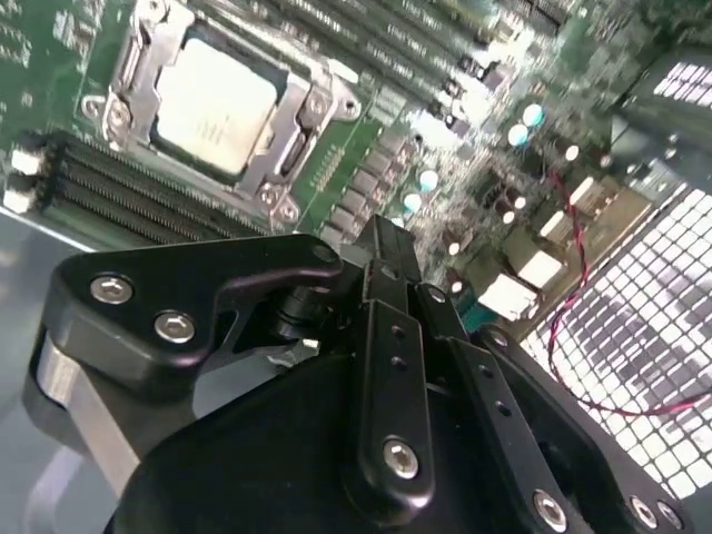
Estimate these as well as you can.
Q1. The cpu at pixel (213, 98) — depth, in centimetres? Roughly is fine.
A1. roughly 18 cm

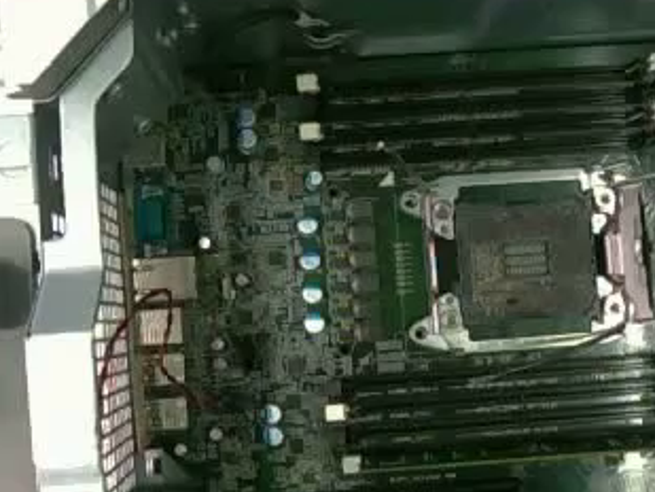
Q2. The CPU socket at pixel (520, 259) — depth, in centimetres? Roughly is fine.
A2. roughly 36 cm

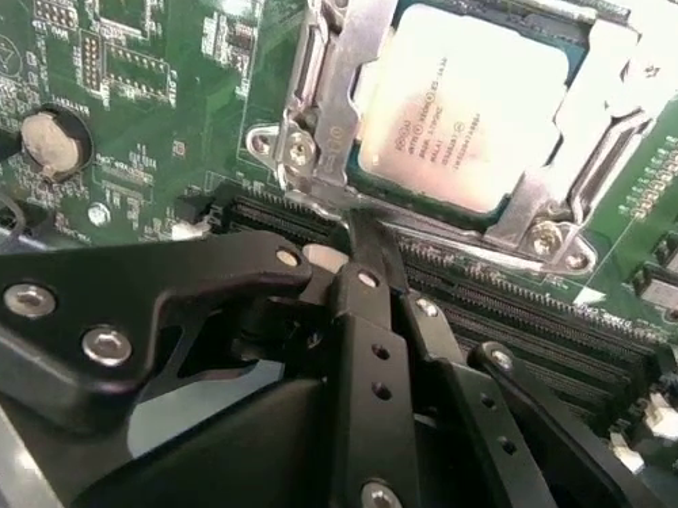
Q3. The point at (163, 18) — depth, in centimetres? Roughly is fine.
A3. roughly 14 cm

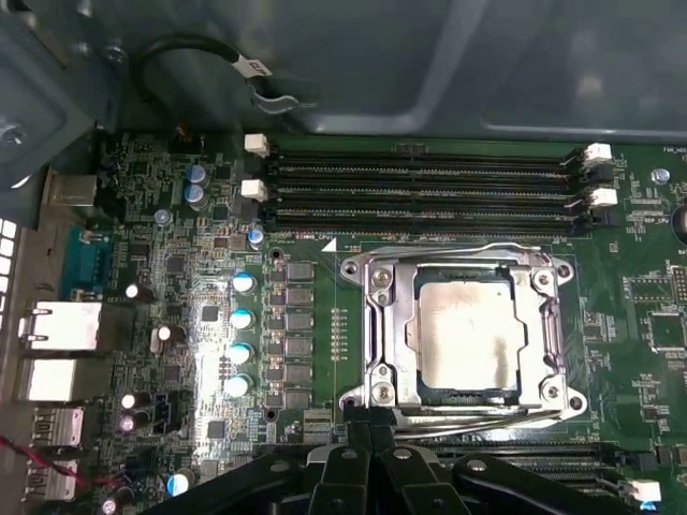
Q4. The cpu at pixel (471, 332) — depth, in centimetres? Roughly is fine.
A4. roughly 18 cm

